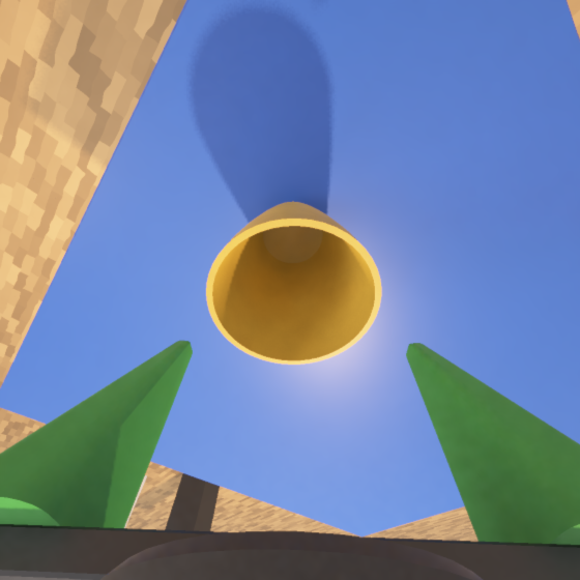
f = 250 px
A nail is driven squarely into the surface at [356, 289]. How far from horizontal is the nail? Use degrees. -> 7
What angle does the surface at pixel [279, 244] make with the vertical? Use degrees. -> 90
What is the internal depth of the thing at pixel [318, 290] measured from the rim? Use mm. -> 113
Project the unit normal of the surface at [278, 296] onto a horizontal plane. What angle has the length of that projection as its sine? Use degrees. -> 81
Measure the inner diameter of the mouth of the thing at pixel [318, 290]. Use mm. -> 91
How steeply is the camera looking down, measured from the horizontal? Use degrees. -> 58
